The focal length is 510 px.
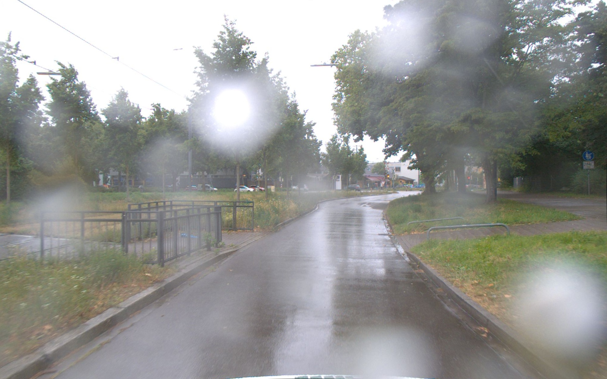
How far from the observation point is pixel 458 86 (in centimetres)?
2792

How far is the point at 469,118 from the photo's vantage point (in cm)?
2294

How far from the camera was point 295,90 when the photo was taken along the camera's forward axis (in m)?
33.6

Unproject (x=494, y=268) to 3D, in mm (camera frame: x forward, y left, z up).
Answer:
(8214, -3000, -1255)

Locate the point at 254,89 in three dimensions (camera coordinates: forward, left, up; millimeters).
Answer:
(20268, 2158, 3653)

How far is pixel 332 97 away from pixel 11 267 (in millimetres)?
40204

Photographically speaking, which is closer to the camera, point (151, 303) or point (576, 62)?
point (151, 303)

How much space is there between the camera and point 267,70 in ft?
65.2

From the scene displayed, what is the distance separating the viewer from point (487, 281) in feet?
25.1

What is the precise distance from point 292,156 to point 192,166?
47.7 meters

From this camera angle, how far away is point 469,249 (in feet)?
35.0

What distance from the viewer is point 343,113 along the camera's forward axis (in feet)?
138

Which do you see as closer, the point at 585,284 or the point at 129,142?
the point at 585,284

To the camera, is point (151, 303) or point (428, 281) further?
point (428, 281)

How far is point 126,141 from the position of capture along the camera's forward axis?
103 ft

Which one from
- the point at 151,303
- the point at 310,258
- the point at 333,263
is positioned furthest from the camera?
the point at 310,258

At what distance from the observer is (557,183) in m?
43.8

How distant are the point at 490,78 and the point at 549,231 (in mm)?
12792

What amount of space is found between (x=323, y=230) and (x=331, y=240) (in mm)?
3177

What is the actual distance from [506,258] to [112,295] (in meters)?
6.34

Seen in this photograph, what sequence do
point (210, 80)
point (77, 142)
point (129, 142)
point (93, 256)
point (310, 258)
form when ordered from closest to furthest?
point (93, 256), point (310, 258), point (210, 80), point (77, 142), point (129, 142)

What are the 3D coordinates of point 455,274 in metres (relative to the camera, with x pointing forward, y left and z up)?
(8.32, -2.40, -1.37)

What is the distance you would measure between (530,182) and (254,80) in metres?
35.5
